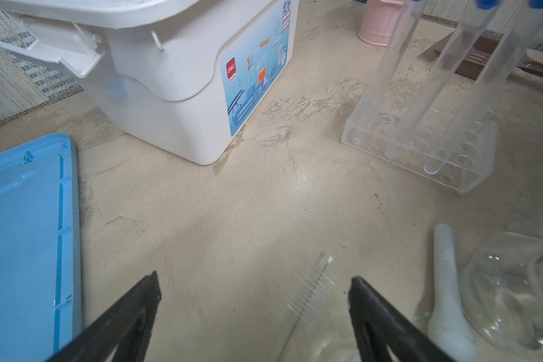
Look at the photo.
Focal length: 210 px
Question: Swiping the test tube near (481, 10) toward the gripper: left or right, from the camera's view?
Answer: left

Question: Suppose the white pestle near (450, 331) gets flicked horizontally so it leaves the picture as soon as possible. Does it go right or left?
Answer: right

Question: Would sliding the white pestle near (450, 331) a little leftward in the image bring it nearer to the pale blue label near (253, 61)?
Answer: yes

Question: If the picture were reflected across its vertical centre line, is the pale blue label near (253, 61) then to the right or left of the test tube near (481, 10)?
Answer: right

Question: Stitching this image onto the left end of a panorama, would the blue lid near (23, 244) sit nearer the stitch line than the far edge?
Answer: no

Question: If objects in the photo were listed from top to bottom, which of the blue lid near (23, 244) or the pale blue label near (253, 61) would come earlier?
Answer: the pale blue label

